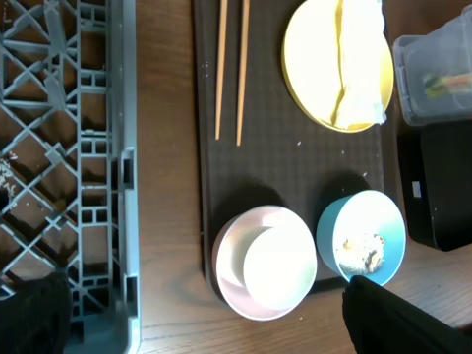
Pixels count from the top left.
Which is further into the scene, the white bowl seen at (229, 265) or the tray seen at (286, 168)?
the tray
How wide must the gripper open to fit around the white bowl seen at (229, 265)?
11.6 centimetres
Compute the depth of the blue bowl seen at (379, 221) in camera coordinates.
42.9 centimetres
